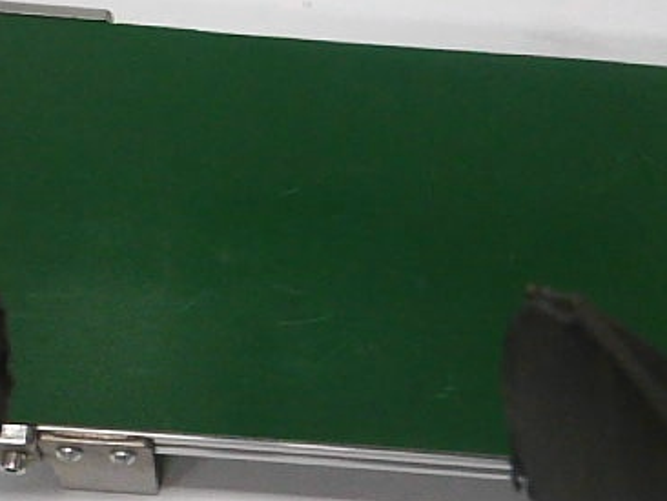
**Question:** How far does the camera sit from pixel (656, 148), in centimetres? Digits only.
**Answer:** 32.5

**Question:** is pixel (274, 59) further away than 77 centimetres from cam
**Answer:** no

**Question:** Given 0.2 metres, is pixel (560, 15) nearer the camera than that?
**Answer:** no

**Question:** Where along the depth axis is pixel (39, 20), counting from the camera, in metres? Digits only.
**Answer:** 0.316

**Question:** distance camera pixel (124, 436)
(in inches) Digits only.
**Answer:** 10.3

